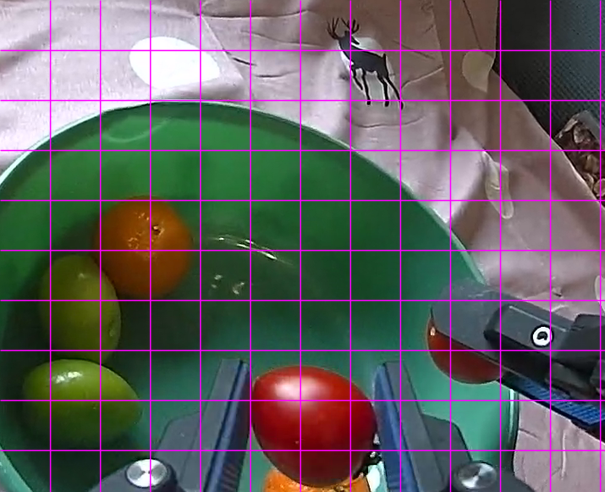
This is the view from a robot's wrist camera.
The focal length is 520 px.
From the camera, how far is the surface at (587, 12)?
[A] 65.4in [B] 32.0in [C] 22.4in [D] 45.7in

C

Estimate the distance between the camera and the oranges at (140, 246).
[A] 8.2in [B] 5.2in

A

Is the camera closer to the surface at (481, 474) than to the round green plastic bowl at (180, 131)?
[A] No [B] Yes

B

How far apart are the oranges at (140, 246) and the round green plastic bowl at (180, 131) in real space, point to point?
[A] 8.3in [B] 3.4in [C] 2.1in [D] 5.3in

C

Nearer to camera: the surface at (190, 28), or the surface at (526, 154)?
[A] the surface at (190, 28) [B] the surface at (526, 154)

A

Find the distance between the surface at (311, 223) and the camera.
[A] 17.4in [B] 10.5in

B

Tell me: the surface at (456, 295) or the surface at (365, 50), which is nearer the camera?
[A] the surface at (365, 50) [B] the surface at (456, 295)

B

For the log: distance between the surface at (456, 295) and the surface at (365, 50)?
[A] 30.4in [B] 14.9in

B

